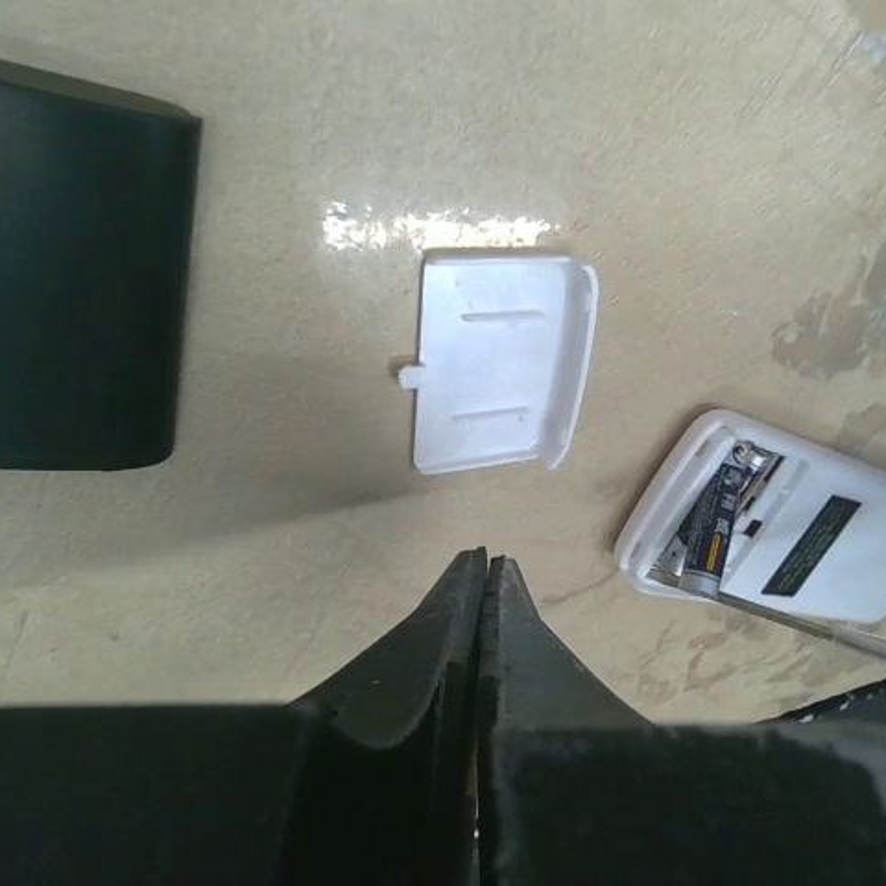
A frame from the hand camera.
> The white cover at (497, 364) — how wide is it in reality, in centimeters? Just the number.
3.8
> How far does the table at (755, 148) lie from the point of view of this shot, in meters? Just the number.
0.152
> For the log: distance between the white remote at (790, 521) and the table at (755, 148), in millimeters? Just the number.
111
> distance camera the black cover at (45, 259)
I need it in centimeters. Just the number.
10.3
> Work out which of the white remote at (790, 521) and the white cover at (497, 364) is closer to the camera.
white cover
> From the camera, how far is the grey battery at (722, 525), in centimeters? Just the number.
19.6
